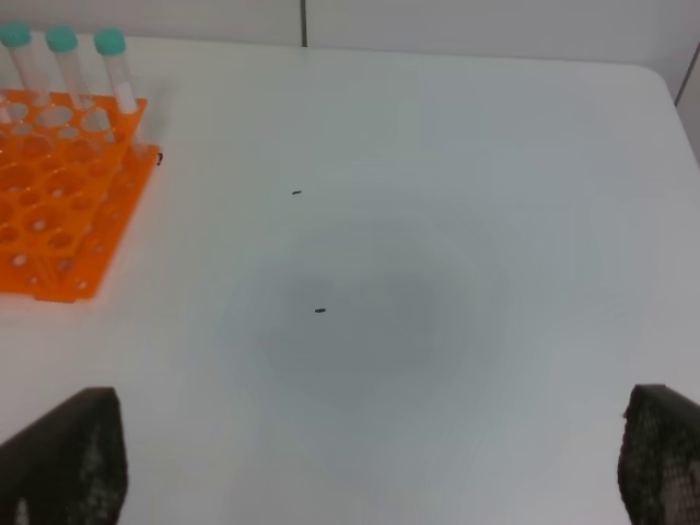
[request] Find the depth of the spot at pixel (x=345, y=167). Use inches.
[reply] Somewhere near 22.9 in.
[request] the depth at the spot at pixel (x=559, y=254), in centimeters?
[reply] 51.7 cm from the camera.
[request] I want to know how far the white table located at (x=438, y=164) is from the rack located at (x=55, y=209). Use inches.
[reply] 12.2 in or so.
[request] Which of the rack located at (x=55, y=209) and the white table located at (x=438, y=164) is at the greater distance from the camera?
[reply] The farther one is the white table.
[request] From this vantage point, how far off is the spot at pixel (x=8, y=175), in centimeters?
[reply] Looks like 48.1 cm.
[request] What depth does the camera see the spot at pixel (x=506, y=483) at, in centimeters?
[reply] I'd say 39.5 cm.
